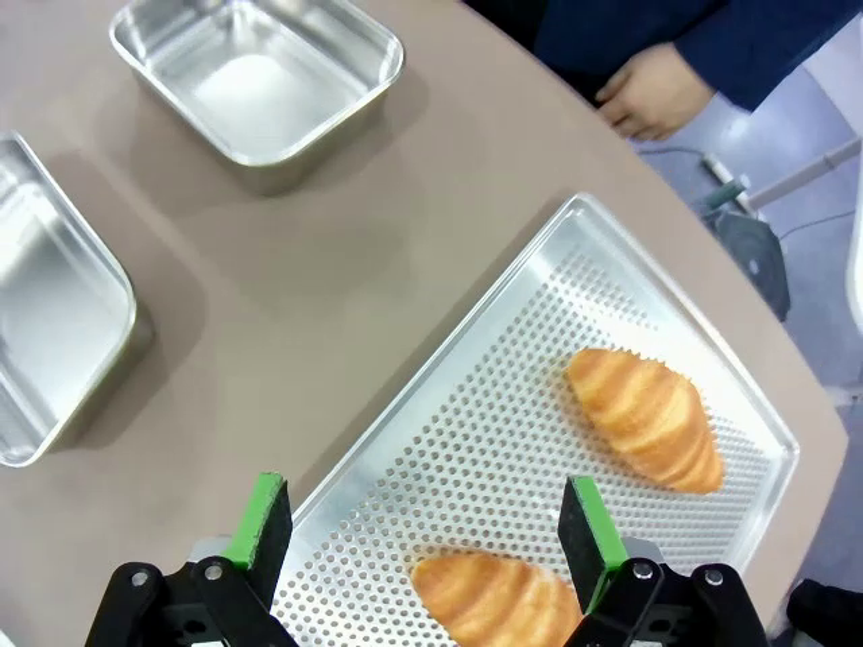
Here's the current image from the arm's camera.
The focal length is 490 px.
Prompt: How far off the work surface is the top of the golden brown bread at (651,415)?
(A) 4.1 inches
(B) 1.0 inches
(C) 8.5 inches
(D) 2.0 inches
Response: (D)

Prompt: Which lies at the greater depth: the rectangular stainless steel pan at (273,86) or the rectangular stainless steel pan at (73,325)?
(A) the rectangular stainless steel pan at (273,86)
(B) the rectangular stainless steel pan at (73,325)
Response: (A)

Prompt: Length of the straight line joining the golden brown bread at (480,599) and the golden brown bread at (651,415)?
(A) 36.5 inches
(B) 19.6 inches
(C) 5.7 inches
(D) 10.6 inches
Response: (C)

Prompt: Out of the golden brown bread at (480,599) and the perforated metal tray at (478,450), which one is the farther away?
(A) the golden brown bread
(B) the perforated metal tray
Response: (B)

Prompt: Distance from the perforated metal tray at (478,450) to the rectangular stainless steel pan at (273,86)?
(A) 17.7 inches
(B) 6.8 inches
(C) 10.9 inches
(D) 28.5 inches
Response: (C)

